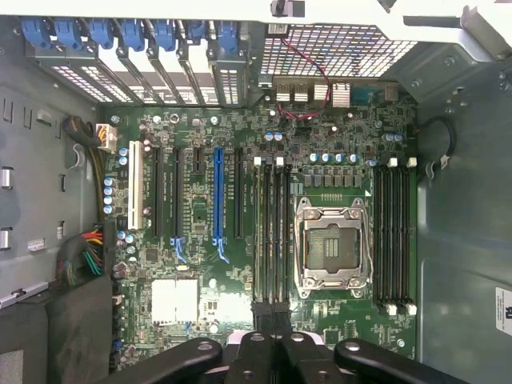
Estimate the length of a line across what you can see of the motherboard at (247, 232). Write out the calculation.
True size ≈ 30.3 cm
Edges: (118, 237), (415, 226)
Size in pixels = √((415 - 118)² + (237 - 226)²) = 297 px
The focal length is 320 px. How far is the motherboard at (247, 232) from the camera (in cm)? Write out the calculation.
Depth = focal length × true size / size in pixels = 320 × 30.3 / 297 = 32.6 cm
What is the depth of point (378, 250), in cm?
32.4
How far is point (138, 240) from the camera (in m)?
0.317
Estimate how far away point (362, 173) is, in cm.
32.7
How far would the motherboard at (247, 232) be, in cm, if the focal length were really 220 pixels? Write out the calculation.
Depth = focal length × true size / size in pixels = 220 × 30.3 / 297 = 22.4 cm
